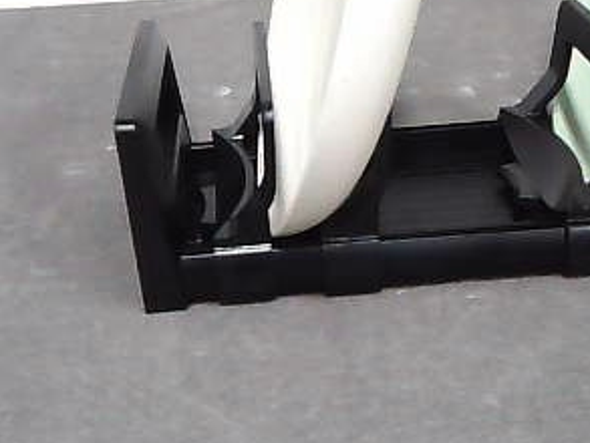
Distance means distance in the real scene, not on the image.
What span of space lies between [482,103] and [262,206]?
20.6cm

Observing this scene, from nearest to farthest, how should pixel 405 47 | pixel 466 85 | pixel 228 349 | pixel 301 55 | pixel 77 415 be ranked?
1. pixel 405 47
2. pixel 77 415
3. pixel 228 349
4. pixel 301 55
5. pixel 466 85

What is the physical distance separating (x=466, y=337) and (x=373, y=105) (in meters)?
0.098

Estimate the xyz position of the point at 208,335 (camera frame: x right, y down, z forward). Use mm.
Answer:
(-33, 43, 343)

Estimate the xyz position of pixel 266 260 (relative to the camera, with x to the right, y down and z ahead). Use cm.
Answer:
(-1.1, 1.5, 35.0)

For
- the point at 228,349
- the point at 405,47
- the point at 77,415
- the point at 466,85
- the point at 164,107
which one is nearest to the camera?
the point at 405,47

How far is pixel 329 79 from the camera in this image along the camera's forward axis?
0.280 metres

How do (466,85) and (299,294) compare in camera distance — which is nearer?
(299,294)

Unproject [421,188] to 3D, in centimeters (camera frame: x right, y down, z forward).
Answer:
(5.9, -1.5, 43.1)

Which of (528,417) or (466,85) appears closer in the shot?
(528,417)

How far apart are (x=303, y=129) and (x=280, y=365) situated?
0.290 ft

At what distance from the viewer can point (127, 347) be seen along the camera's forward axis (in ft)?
1.112

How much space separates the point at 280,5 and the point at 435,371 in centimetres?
19.7

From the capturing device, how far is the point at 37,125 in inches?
20.63

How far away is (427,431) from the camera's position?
291 millimetres

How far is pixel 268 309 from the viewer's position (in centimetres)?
35.7

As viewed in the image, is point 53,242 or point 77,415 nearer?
point 77,415

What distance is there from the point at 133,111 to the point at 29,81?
0.912 ft

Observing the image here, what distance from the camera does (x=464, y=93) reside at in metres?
0.533

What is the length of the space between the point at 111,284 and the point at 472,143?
187 millimetres

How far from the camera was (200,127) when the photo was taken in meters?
0.511

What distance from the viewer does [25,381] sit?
325 mm

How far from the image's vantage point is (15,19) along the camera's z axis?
0.691m
